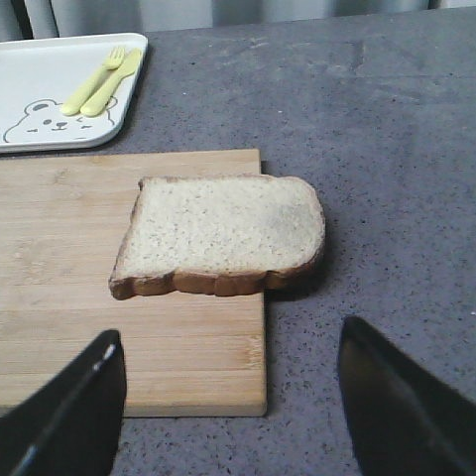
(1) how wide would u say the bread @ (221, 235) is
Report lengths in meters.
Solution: 0.135
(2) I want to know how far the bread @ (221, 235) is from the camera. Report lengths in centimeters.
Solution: 32.8
